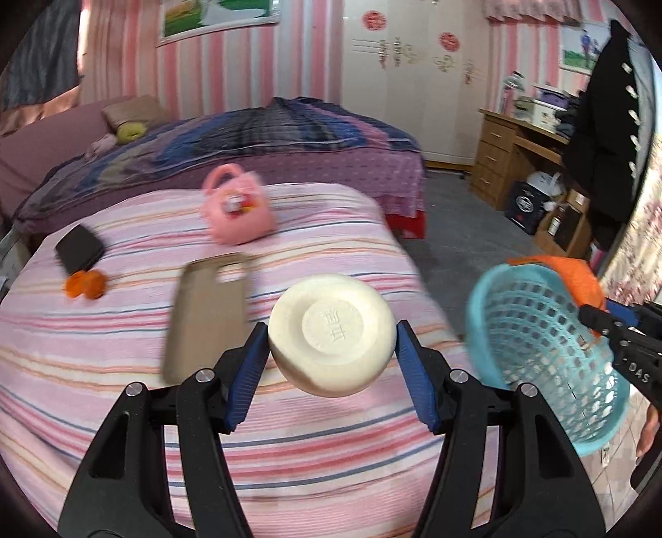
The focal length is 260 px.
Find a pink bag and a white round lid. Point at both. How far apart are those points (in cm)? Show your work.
Pink bag: pixel (238, 213), depth ≈ 25.4 cm
White round lid: pixel (332, 327), depth ≈ 10.6 cm
Difference in the image plane ≈ 12.6 cm
Depth difference = 25.4 − 10.6 = 14.8 cm
Total distance = √(difference in the image plane² + depth difference²) = √(12.6² + 14.8²) = 19.4 cm
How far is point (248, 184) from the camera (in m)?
0.258
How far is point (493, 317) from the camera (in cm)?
29.4
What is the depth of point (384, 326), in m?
0.108
